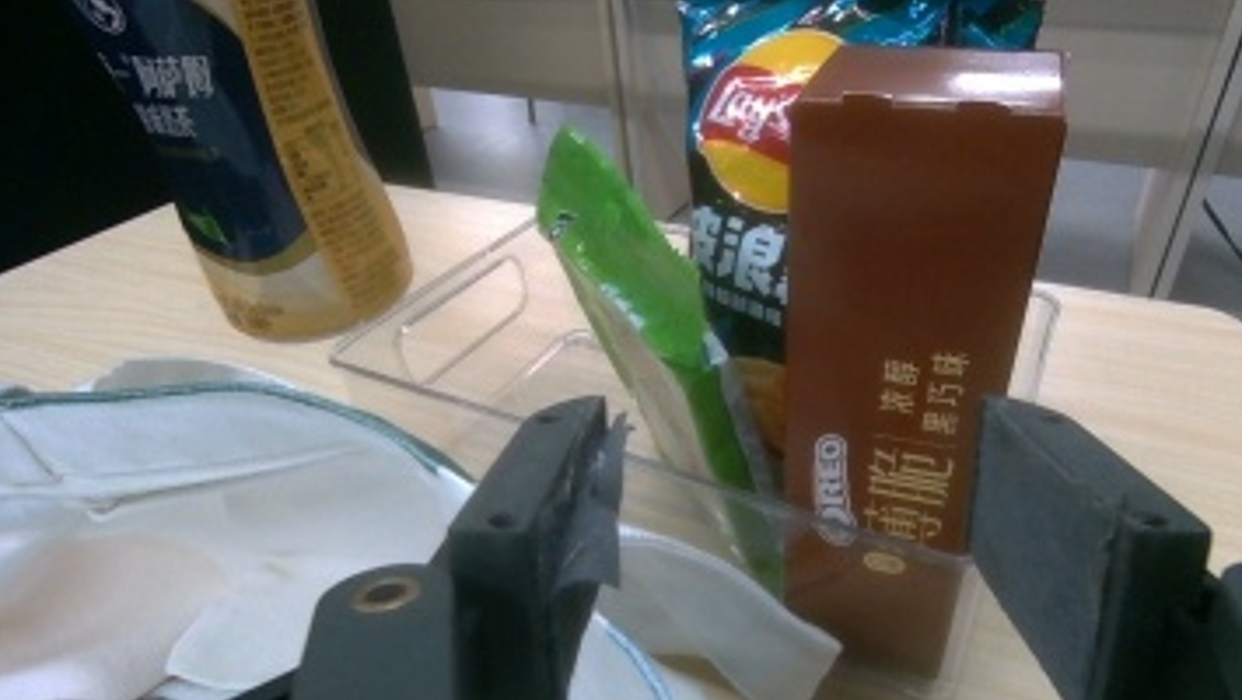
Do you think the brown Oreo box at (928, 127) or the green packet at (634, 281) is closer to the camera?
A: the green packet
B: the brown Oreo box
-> B: the brown Oreo box
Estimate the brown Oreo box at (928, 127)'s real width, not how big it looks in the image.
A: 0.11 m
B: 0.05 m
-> B: 0.05 m
